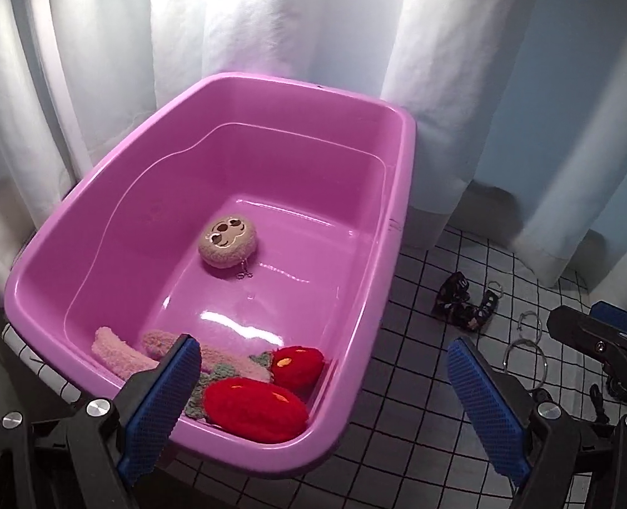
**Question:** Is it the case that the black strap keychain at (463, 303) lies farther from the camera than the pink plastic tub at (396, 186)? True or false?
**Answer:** true

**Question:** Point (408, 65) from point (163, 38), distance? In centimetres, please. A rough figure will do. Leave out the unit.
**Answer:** 32

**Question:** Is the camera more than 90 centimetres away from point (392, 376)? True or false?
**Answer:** false

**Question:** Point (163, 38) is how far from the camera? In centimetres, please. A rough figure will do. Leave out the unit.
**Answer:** 36

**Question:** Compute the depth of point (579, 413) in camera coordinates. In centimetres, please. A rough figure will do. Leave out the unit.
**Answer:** 31

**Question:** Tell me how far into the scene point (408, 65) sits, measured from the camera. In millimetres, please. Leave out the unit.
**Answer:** 297

